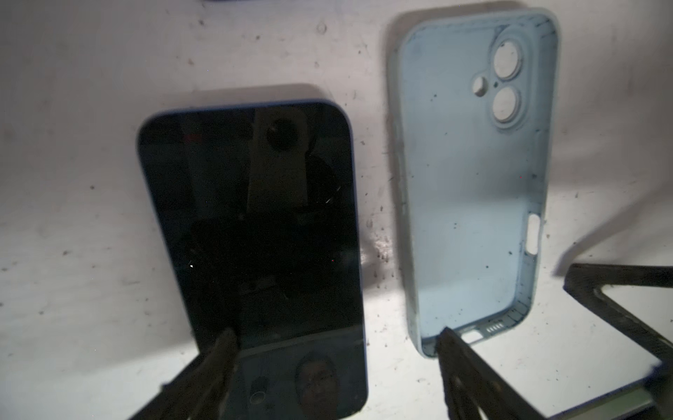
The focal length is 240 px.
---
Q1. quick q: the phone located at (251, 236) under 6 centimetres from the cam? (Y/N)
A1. N

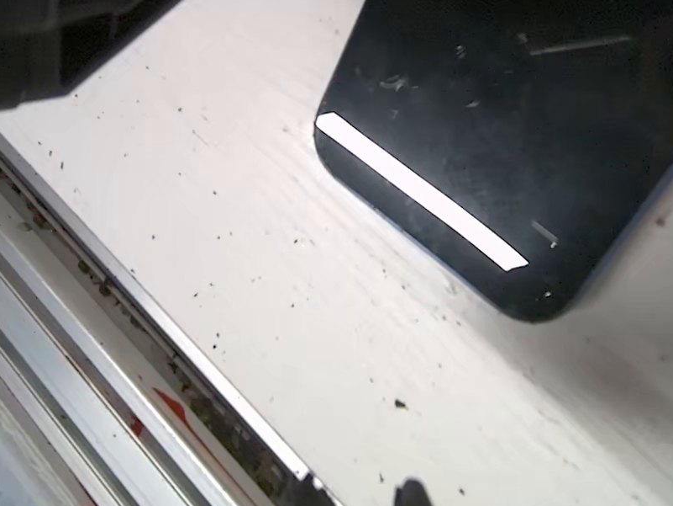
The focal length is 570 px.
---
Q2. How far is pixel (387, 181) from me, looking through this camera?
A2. ~13.3 centimetres

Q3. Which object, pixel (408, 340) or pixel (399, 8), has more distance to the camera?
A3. pixel (408, 340)

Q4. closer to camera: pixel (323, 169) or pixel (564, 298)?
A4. pixel (564, 298)

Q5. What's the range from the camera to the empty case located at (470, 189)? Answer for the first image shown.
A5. ~11.7 centimetres

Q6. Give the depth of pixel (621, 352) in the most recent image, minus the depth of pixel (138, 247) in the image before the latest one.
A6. 3.0 centimetres

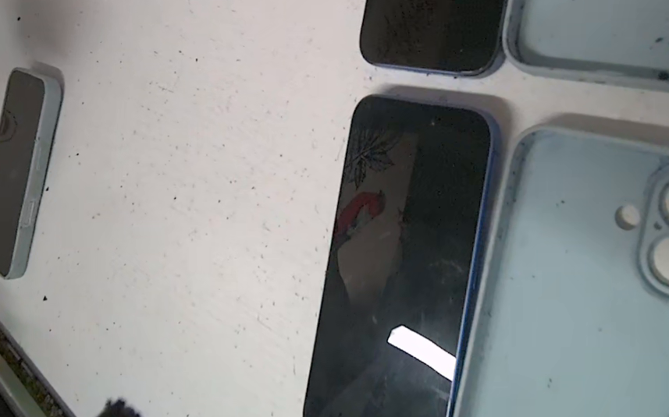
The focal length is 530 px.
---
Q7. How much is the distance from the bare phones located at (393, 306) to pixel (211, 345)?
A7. ~12.7 centimetres

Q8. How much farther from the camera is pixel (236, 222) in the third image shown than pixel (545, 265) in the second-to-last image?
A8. 18.0 centimetres

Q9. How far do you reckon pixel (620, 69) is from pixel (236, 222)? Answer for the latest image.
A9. ~20.4 centimetres

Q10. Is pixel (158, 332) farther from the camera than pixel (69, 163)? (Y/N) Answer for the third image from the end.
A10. Y

